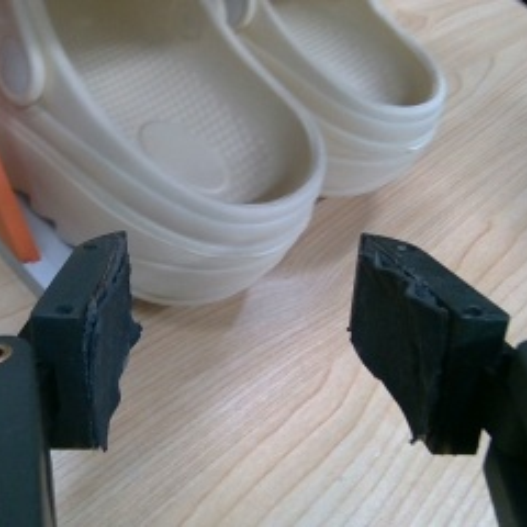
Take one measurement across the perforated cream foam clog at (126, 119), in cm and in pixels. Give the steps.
True size: about 9.5 cm
Opposite edges: (31, 196), (232, 35)
Size in the image = sqrt((232 - 31)^2 + (196 - 35)^2) = 258 px
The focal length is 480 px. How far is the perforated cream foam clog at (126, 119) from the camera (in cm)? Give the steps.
Depth = focal length * true size / size in the image = 480 * 9.5 / 258 = 17.7 cm
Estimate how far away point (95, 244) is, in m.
0.100
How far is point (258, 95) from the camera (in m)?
0.176
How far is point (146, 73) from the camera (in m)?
0.193
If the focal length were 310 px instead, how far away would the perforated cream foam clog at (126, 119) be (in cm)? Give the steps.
Depth = focal length * true size / size in the image = 310 * 9.5 / 258 = 11.4 cm
